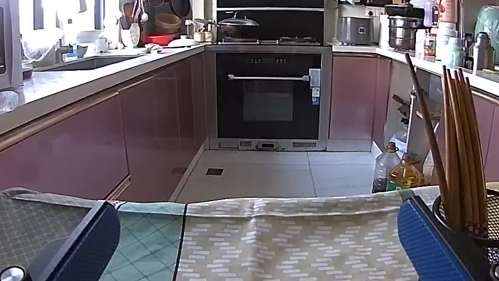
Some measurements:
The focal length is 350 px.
Along the viewing direction, how far away is the oven at pixel <270, 95>?
[A] 116 centimetres
[B] 249 centimetres
[C] 170 centimetres
Answer: [B]
Before I pick it up, is the oven at pixel <270, 95> wider than 40 centimetres?
[A] No
[B] Yes
Answer: [B]
